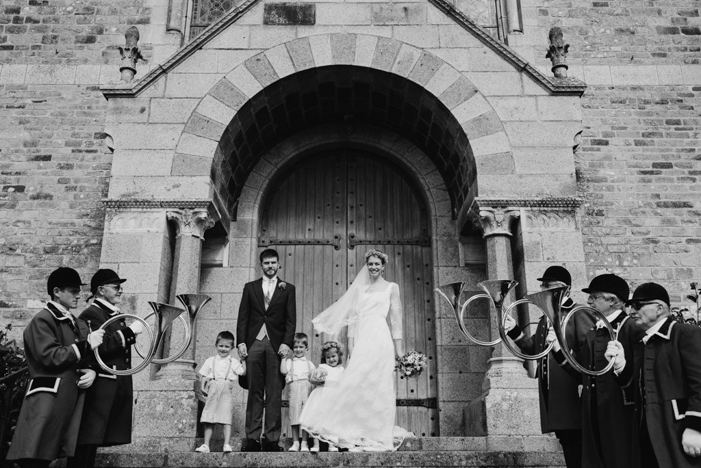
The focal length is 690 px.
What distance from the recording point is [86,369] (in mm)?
4793

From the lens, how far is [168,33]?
33.1 ft

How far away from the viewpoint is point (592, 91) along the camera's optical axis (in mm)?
9844

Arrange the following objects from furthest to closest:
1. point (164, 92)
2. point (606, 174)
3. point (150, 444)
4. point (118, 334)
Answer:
1. point (606, 174)
2. point (164, 92)
3. point (150, 444)
4. point (118, 334)

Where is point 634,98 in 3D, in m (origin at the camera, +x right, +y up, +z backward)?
(4.05, 1.93, -9.81)

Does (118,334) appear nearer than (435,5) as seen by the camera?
Yes

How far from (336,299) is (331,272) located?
38 cm

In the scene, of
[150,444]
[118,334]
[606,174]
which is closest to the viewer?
[118,334]

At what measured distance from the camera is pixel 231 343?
7.01 m

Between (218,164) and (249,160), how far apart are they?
1.04 meters

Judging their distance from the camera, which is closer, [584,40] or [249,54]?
[249,54]

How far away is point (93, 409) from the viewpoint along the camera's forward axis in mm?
4820

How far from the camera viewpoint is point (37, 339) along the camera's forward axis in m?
4.65

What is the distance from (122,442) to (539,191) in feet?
16.2

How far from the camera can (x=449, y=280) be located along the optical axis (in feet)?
29.0

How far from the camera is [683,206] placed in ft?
30.6

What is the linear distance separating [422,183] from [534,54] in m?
2.60

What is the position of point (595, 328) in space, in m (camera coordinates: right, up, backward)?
(1.73, -0.67, -4.88)

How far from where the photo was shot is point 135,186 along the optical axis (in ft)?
25.1

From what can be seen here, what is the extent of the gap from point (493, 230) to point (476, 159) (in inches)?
33.1

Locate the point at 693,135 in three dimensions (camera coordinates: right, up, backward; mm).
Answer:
(4791, 1380, -9625)

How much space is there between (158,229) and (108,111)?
160cm

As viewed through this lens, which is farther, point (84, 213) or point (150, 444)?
point (84, 213)
